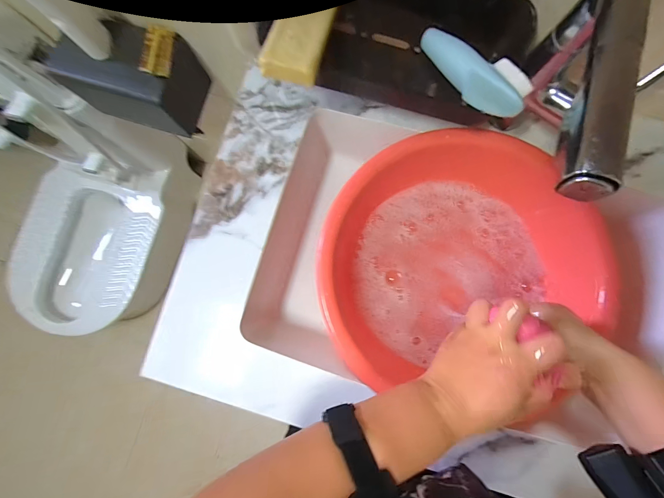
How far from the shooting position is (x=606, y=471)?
245 mm

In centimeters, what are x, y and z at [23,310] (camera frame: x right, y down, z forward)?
(-95.7, 19.3, 100.5)

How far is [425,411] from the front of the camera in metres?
0.245

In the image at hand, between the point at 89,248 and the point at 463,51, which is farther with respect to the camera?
the point at 89,248

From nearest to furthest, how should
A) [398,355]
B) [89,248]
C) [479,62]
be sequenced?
[479,62] → [398,355] → [89,248]

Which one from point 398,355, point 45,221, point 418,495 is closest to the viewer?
point 418,495

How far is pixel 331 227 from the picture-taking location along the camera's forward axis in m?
0.386

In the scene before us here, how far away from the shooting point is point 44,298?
3.389ft

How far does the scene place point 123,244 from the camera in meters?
1.014

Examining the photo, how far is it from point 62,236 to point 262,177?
102.9 cm

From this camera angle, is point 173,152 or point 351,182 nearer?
point 351,182

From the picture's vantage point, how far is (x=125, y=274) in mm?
977

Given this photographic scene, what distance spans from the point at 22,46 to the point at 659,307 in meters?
1.102

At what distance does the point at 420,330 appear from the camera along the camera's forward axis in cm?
45.2

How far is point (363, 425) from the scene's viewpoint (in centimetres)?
23.2

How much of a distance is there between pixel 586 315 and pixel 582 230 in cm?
10.8

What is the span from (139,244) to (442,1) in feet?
3.380

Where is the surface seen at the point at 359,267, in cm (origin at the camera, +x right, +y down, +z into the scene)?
(4.3, 2.8, 46.5)

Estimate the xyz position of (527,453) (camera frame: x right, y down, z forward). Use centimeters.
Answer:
(23.2, 24.4, 36.0)

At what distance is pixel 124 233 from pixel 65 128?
1.255 feet

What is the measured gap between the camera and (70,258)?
1.101m

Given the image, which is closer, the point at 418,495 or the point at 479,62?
the point at 418,495

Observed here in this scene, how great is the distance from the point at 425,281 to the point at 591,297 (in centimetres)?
20.4
